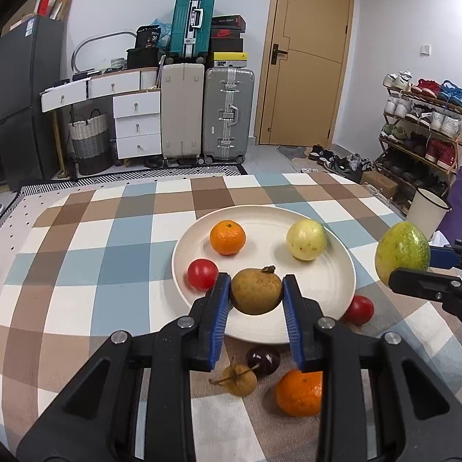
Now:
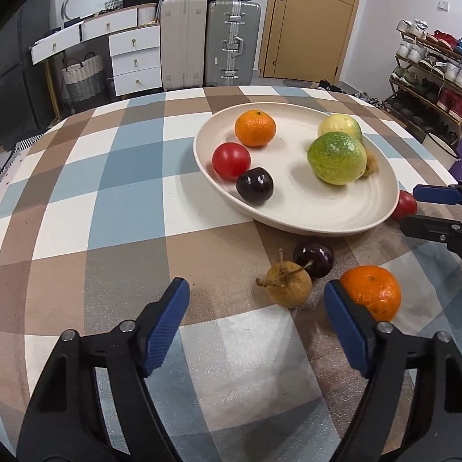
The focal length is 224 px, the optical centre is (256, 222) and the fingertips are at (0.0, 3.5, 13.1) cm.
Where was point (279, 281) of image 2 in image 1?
[229, 379]
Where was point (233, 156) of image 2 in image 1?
[203, 272]
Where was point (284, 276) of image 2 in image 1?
[233, 376]
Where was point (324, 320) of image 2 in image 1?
[268, 406]
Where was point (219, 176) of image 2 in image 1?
[192, 286]
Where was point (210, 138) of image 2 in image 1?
[188, 247]
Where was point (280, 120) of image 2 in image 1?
[254, 222]
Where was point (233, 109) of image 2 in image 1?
[211, 216]
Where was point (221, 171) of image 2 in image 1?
[194, 284]
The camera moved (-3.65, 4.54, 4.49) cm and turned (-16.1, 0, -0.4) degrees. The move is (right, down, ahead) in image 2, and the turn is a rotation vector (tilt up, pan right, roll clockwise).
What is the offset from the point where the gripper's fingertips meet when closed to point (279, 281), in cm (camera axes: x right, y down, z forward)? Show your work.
In image 1: (229, 379)
Lens distortion: too large to triangulate
Depth ≈ 13.4 cm
Right of the camera = (x - centre x) · depth / focal length = (279 - 256) · 13.4 / 224 = 1.4 cm
Down from the camera = (y - centre y) · depth / focal length = (281 - 222) · 13.4 / 224 = 3.5 cm
From the fingertips = (right, down, depth) - fingertips = (1.4, 3.5, 13.4) - (0.0, 3.5, 13.1) = (1.4, 0.0, 0.3) cm
If I closed now, would that point be between the fingertips? yes
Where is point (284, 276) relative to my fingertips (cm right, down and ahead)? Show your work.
In image 1: (233, 376)
Lens distortion: too large to triangulate
Depth ≈ 13.4 cm
Right of the camera = (x - centre x) · depth / focal length = (284 - 256) · 13.4 / 224 = 1.7 cm
Down from the camera = (y - centre y) · depth / focal length = (276 - 222) · 13.4 / 224 = 3.2 cm
From the fingertips = (right, down, depth) - fingertips = (1.7, 3.2, 13.4) - (0.0, 3.5, 13.1) = (1.7, -0.3, 0.3) cm
If I closed now, would that point be between the fingertips? yes
